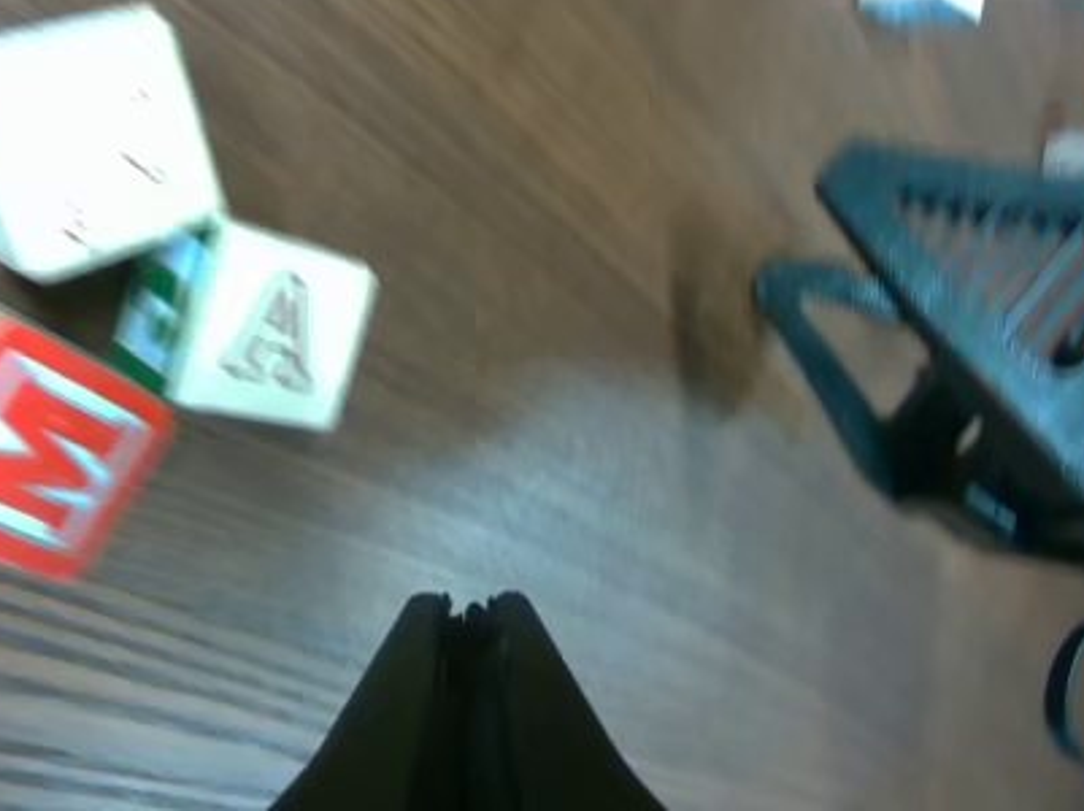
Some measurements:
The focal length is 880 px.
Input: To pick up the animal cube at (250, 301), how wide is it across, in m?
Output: 0.039 m
